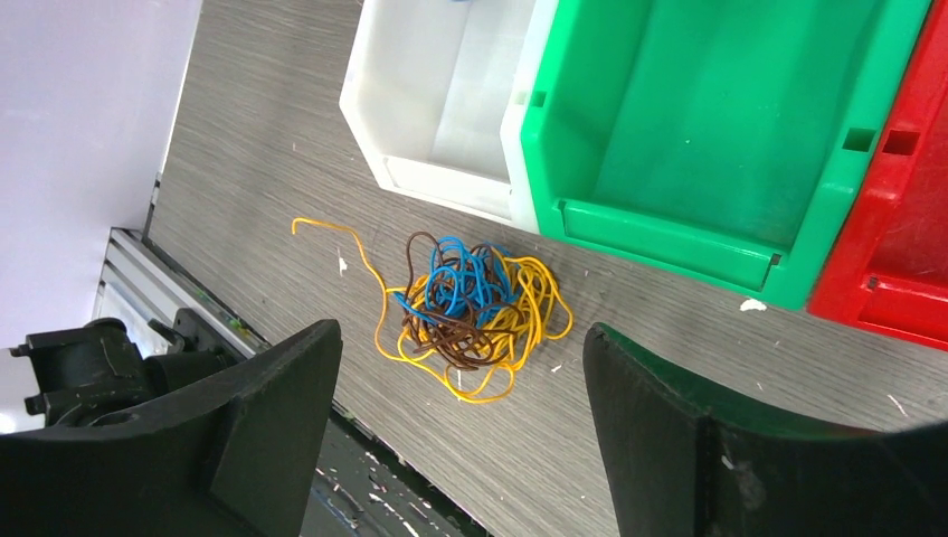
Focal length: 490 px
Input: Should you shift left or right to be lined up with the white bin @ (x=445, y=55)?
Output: To reach the white bin @ (x=445, y=55), the hand has to go left.
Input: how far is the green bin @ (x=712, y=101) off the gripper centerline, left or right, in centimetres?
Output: Lining my fingers up with the green bin @ (x=712, y=101) takes a sideways move of 12.5cm right.
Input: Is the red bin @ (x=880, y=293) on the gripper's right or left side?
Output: Compared with the jaws, the red bin @ (x=880, y=293) is off to the right.
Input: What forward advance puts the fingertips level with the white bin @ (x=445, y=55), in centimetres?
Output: In the gripper's forward direction, the gap from the tips to the white bin @ (x=445, y=55) measures 23.6cm.
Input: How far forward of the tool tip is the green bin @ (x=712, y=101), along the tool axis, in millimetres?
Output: Ignoring sideways offset, the green bin @ (x=712, y=101) is ahead of the fingertips along the tool axis by 136mm.
